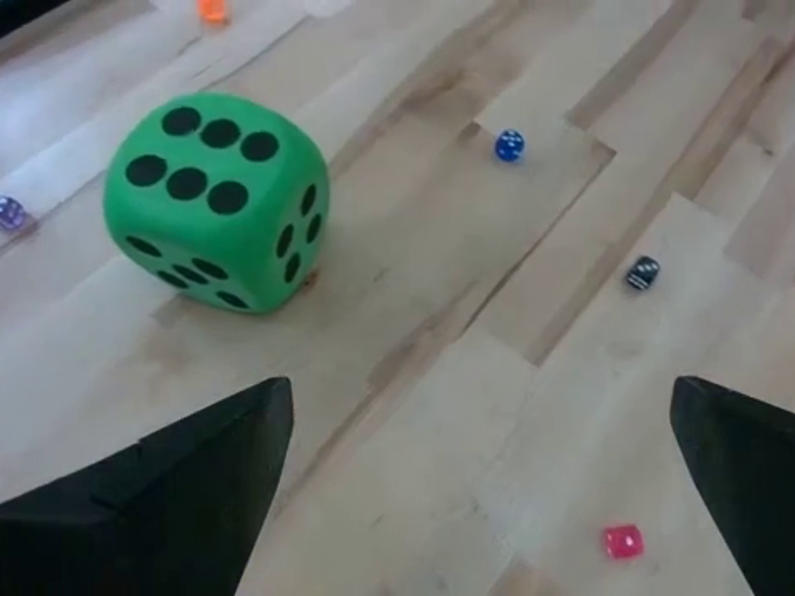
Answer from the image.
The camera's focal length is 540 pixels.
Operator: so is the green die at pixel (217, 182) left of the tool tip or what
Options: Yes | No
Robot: Yes
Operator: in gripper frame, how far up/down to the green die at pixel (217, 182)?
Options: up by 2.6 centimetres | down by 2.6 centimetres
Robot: up by 2.6 centimetres
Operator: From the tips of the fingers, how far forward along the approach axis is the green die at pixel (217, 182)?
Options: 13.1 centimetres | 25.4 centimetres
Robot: 13.1 centimetres
